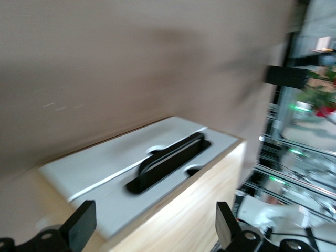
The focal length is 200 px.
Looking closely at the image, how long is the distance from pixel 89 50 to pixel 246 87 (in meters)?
0.75

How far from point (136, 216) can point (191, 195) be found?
9.6 cm

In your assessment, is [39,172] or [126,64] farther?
[126,64]

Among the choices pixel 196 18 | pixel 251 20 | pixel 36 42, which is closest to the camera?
pixel 36 42

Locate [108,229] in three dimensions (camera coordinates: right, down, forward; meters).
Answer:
(-0.067, 0.110, 0.220)

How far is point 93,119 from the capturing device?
37.2 centimetres

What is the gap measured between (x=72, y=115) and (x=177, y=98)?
28.4cm

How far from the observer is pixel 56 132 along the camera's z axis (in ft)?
1.07

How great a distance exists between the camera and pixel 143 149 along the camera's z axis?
375mm

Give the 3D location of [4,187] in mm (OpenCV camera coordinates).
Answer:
(-239, 86, 292)

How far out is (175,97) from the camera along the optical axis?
538 millimetres

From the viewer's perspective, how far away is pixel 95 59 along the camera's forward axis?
0.34m

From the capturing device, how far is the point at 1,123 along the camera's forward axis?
26.7 centimetres

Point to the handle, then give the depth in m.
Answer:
(170, 160), 0.321 m

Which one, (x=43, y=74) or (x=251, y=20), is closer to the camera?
(x=43, y=74)

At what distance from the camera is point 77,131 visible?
0.35 metres

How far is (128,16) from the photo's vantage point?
0.36 m

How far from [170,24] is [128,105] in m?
0.20
